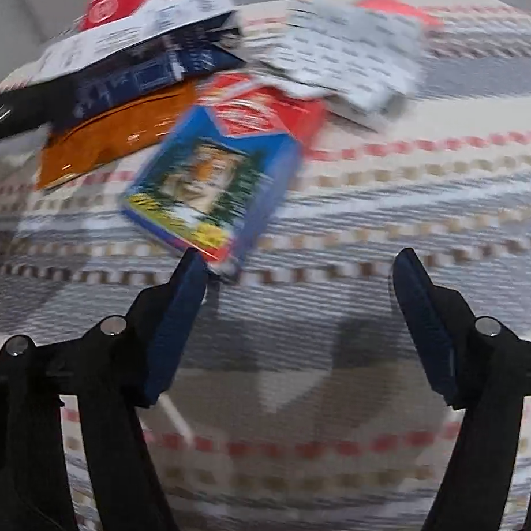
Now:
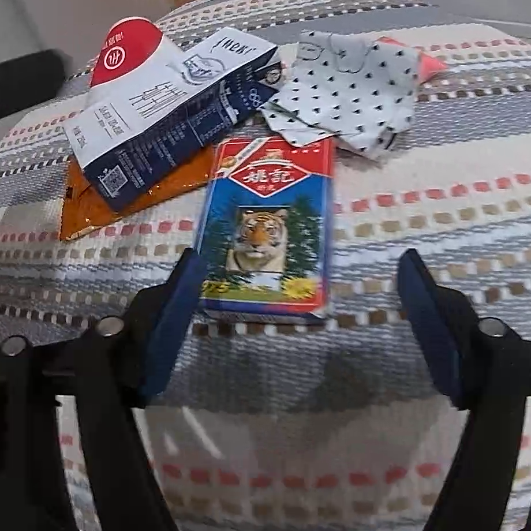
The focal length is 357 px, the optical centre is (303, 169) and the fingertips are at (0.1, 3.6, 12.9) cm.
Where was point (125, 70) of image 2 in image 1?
[114, 18]
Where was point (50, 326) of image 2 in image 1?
[23, 280]
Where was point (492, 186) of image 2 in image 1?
[486, 142]
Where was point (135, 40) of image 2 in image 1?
out of view
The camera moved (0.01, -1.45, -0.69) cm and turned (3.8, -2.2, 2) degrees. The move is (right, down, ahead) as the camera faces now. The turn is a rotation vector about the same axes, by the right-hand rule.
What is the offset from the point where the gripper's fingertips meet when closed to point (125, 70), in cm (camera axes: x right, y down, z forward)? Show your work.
Match in image 1: (114, 18)
Lens distortion: too large to triangulate
Depth by eye ≈ 23.8 cm
Right of the camera ≈ -13.5 cm
Down from the camera ≈ -7.5 cm
Offset = (right, down, depth) - fingertips = (-13.5, -7.5, 23.8) - (0.1, 3.6, 12.9) = (-13.6, -11.1, 10.9) cm
Would closing now pinch that exact spot? no
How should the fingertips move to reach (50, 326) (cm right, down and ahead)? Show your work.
Match in image 1: (23, 280)
Lens distortion: too large to triangulate
Depth by eye ≈ 14.4 cm
Right of the camera ≈ -13.8 cm
Down from the camera ≈ 8.6 cm
Offset = (right, down, depth) - fingertips = (-13.8, 8.6, 14.4) - (0.1, 3.6, 12.9) = (-13.9, 5.0, 1.5) cm
Would closing now pinch that exact spot? no
